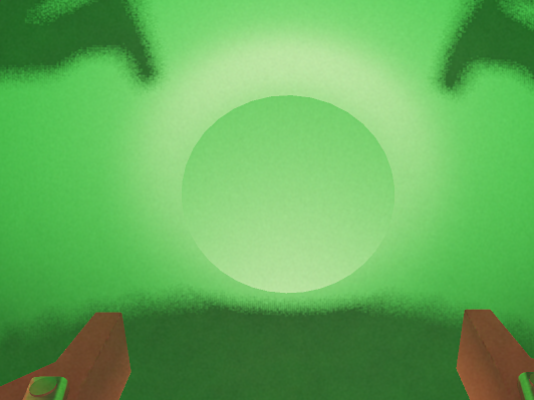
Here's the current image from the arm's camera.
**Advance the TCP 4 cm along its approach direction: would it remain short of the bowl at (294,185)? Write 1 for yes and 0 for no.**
1

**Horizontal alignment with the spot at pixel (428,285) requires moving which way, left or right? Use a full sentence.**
For alignment with the spot at pixel (428,285), the direction of travel is right.

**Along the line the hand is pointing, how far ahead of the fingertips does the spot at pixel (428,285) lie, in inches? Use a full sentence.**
In the gripper's forward direction, the gap from the tips to the spot at pixel (428,285) measures 2.4 in.

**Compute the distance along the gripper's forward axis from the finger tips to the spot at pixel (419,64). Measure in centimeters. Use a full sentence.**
The approach-axis offset between the TCP and the spot at pixel (419,64) is 5.8 cm.

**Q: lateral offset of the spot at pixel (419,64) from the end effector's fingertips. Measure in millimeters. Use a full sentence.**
With respect to the gripper tips, the lateral displacement of the spot at pixel (419,64) is 39 mm right.

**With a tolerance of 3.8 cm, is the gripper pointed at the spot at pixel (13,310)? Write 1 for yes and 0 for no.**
0

